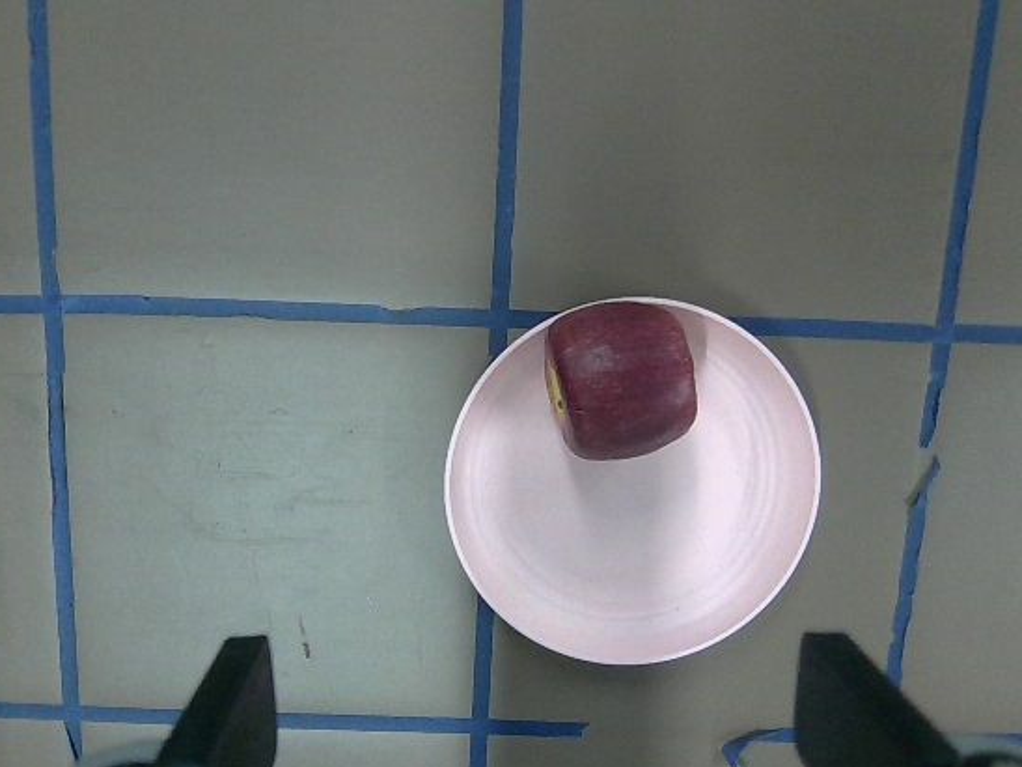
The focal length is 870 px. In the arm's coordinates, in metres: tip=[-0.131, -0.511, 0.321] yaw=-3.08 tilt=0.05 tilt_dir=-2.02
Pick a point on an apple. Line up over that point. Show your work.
Apple: pixel (618, 355)
Spot straight below the gripper: (491, 422)
Error right in the image ≈ 0.055 m
Error up in the image ≈ 0.039 m
Image right, in the arm's axes = (cos(yaw), sin(yaw)) = (cos(-3.08), sin(-3.08)) = (-0.998, -0.062)
Image up, in the arm's axes = (-sin(yaw), cos(yaw)) = (0.062, -0.998)
Move = error right * image right + error up * image up = 0.055 * (-0.998, -0.062) + 0.039 * (0.062, -0.998) = (-0.052, -0.042) m
New position = tip + move = (-0.131, -0.511) + (-0.052, -0.042) = (-0.183, -0.553) m
Length of the move = sqrt((-0.052)^2 + (-0.042)^2) = 0.067 m
Lined up before moving (within 0.02 m)? 0.067 >= 0.02, so no
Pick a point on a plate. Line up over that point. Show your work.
Plate: pixel (631, 560)
Spot straight below the gripper: (491, 422)
Error right in the image ≈ 0.077 m
Error up in the image ≈ -0.081 m
Image right, in the arm's axes = (cos(yaw), sin(yaw)) = (cos(-3.08), sin(-3.08)) = (-0.998, -0.062)
Image up, in the arm's axes = (-sin(yaw), cos(yaw)) = (0.062, -0.998)
Move = error right * image right + error up * image up = 0.077 * (-0.998, -0.062) + (-0.081) * (0.062, -0.998) = (-0.082, 0.076) m
New position = tip + move = (-0.131, -0.511) + (-0.082, 0.076) = (-0.213, -0.435) m
Length of the move = sqrt((-0.082)^2 + 0.076^2) = 0.112 m
Lined up before moving (within 0.02 m)? 0.112 >= 0.02, so no
